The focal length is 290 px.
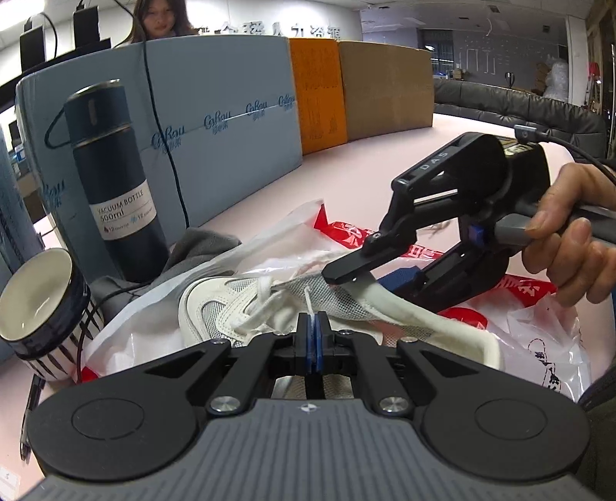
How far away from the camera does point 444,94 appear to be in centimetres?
190.6

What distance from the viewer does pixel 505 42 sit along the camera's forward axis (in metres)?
3.68

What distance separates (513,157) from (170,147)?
0.37 meters

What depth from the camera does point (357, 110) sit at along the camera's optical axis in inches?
27.76

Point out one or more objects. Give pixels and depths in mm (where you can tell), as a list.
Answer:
- pink tabletop [346, 169]: 545 mm
- crinkled red-and-white plastic bag [531, 320]: 180 mm
- brown cardboard box [385, 89]: 720 mm
- blue-grey box [223, 127]: 392 mm
- thin white lace strand [308, 303]
- orange box [316, 100]: 622 mm

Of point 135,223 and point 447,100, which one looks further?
point 447,100

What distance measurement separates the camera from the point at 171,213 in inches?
14.11

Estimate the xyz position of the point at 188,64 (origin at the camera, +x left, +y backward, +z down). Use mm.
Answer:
(163, -305, -253)

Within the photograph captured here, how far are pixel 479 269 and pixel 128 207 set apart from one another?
301 millimetres

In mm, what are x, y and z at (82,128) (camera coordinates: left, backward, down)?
(194, -173, -106)

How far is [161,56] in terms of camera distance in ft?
0.88

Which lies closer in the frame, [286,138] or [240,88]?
[240,88]

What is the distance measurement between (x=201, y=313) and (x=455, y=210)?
0.19 m

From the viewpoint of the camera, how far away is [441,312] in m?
0.20

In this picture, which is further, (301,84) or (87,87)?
(301,84)

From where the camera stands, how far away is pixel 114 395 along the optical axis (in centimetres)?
5.3

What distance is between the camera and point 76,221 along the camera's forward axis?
0.785ft

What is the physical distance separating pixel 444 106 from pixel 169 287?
2.34 metres
